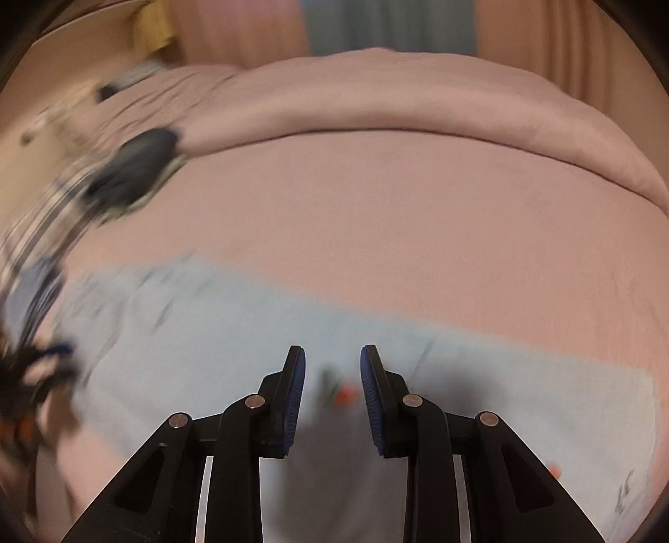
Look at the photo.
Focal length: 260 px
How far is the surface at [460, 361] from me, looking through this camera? 11.9 cm from the camera.
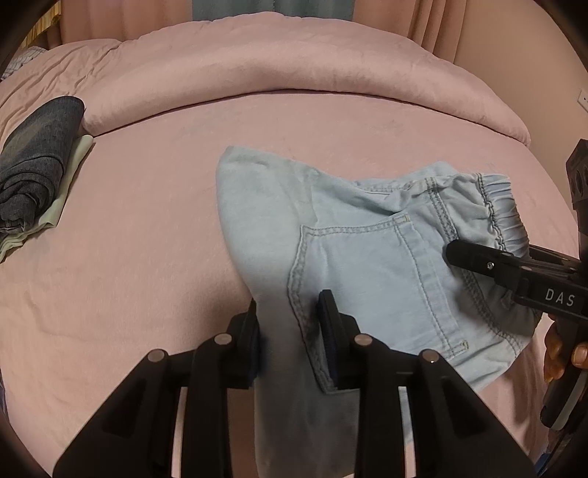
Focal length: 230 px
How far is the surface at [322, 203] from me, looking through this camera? 15.2 cm from the camera.
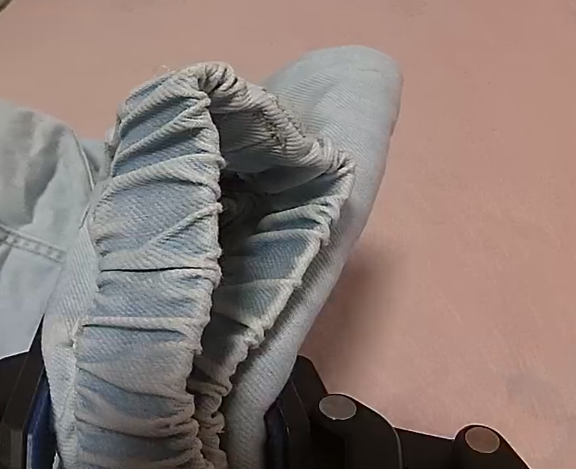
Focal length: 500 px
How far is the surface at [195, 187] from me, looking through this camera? 8.2 cm from the camera.
